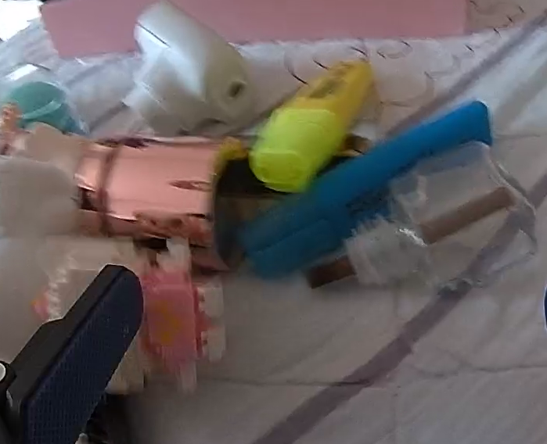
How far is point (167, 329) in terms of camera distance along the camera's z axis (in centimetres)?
12.5

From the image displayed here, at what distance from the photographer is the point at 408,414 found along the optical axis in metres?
0.121

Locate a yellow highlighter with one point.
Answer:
(314,124)

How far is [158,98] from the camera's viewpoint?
0.676 feet

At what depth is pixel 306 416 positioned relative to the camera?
128 mm

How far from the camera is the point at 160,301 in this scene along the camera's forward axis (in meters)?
0.125

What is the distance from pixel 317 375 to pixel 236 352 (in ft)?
0.086

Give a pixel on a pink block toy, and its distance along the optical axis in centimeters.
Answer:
(178, 320), 12.5 centimeters

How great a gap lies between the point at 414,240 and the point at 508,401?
55 mm

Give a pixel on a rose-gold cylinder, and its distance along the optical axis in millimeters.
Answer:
(150, 179), 149 millimeters

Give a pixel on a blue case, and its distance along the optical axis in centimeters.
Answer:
(373, 179), 15.4 centimeters

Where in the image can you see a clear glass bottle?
(444,234)

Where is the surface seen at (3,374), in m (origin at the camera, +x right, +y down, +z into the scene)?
(-0.048, 0.029, 0.074)

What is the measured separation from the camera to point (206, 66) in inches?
7.73

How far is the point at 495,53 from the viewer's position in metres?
0.213

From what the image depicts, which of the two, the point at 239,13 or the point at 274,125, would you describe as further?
the point at 239,13

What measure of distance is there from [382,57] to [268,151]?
117mm

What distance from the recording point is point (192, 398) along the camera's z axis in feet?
0.455

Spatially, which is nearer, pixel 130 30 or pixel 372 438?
pixel 372 438

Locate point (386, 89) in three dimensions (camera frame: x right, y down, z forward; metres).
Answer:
(0.052, -0.061, 0.213)

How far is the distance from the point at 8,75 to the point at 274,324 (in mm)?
292

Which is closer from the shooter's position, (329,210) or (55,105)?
(329,210)
